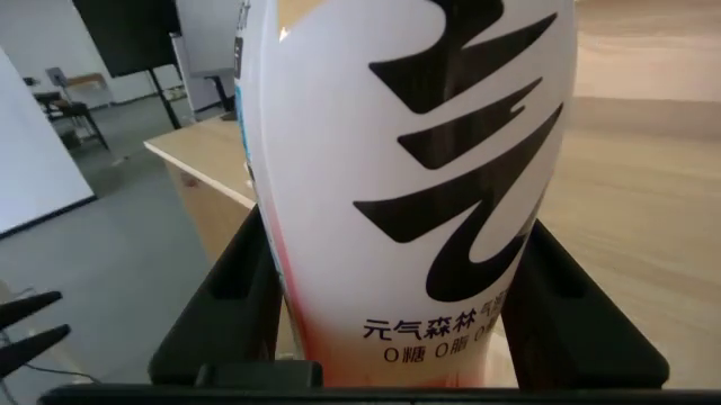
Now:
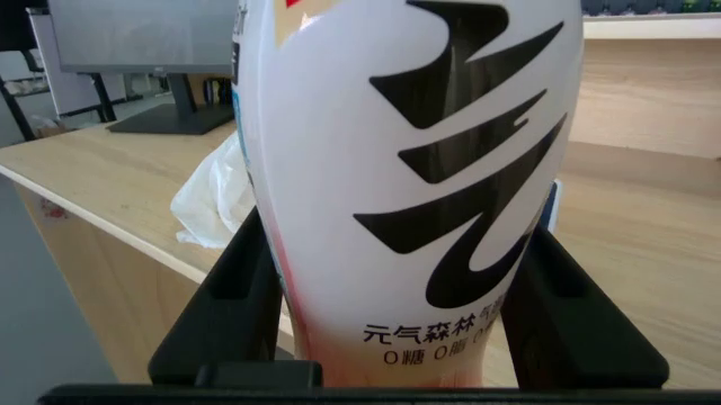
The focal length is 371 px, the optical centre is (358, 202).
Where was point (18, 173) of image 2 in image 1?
[168, 153]
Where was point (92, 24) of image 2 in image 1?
[211, 39]
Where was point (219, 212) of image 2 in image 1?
hidden
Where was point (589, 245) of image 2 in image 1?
[553, 186]
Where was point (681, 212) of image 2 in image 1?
[670, 157]
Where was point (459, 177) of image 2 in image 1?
moved
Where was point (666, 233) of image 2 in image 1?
[637, 175]
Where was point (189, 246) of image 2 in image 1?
hidden
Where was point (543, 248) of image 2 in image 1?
on the gripper
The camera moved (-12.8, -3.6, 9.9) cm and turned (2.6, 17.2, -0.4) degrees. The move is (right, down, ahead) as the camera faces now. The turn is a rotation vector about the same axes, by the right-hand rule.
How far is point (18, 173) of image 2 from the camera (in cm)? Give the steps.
In image 1: (168, 153)
Lens distortion: small
Corrected for the turn = (168, 153) rotated by (-2.6, -17.2, 0.4) degrees = (-2, 158)
Parallax in x = -2 - 18 = -20 px
Pixels from centre = -2 - 358 = -360 px
Depth = (focal length * move right - pixels from centre * move ahead) / parallax = (371 * (-12.8) - (-360) * 9.9) / (-20) = (-4748.8 - (-3564)) / (-20) = -1184.8 / (-20) = 59.2 cm
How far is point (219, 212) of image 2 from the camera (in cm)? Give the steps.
In image 1: hidden, so can't triangulate
Estimated depth ≈ 37.2 cm
